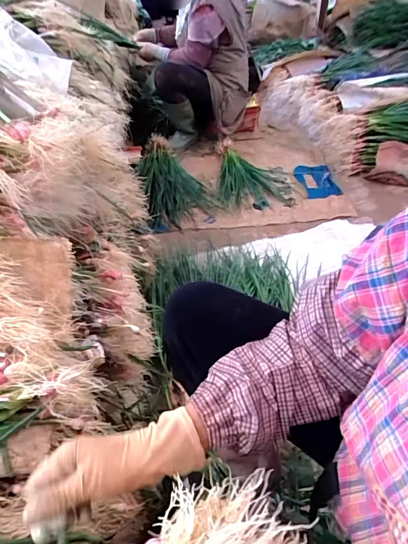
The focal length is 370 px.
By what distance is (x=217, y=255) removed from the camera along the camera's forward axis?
1.248m

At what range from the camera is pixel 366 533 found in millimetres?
334

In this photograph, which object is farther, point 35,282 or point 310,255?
point 310,255

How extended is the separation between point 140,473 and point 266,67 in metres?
2.275

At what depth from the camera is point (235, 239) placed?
4.342 ft

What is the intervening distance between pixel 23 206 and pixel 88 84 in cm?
53.0

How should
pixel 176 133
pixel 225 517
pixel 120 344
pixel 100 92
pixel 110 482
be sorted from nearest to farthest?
pixel 225 517, pixel 110 482, pixel 120 344, pixel 100 92, pixel 176 133

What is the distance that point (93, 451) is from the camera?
0.341 metres

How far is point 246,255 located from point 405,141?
89.9cm

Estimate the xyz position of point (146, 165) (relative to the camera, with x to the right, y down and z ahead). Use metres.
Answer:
(-0.256, -0.476, 1.648)

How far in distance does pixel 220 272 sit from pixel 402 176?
915 millimetres

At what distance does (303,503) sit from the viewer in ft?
2.015

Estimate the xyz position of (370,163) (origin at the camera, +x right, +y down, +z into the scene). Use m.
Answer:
(0.704, -0.458, 1.550)

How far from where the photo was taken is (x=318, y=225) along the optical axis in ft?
4.380

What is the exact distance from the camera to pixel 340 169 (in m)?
1.577

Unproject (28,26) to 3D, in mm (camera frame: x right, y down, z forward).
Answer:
(-431, -603, 904)

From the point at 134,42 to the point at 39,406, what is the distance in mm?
1661

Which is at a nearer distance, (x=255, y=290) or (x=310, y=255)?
(x=255, y=290)

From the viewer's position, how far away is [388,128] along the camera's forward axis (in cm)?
154.8

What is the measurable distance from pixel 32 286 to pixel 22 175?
17.2 cm

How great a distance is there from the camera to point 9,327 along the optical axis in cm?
46.5

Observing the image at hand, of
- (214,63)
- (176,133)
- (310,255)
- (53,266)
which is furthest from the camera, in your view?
(176,133)
